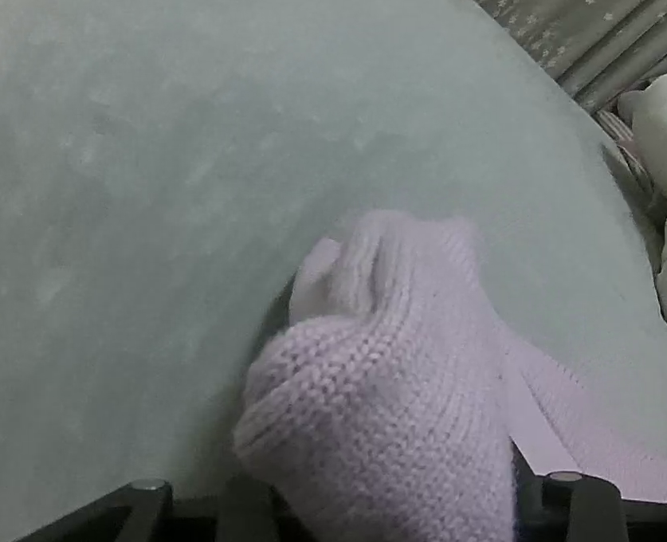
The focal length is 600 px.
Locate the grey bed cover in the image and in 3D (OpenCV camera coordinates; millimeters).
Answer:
(98, 152), at (-104, -52, 242)

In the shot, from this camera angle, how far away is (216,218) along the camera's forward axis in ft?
0.873

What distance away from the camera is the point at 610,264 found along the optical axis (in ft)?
2.174

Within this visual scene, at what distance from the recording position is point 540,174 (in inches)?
27.01

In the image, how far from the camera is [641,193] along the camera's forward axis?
123.1 cm

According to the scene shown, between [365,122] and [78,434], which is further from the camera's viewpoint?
[365,122]

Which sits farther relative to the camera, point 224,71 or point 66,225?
point 224,71

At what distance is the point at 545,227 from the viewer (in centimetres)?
56.6

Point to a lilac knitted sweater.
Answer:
[385,391]

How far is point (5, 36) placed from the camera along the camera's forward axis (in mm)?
243

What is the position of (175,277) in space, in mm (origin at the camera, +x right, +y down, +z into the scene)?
(-63, 2, 229)

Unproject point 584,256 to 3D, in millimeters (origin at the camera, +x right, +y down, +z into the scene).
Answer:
(272, -18, 606)

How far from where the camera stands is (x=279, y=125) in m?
0.353

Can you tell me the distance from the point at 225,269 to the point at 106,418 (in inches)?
3.68

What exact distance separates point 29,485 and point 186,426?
0.199 feet

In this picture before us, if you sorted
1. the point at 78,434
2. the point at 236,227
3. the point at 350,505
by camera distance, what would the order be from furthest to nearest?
the point at 236,227 > the point at 78,434 > the point at 350,505

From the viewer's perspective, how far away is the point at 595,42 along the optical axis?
2.123 metres

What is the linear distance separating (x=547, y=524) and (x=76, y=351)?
6.02 inches

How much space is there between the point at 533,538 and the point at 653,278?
827mm
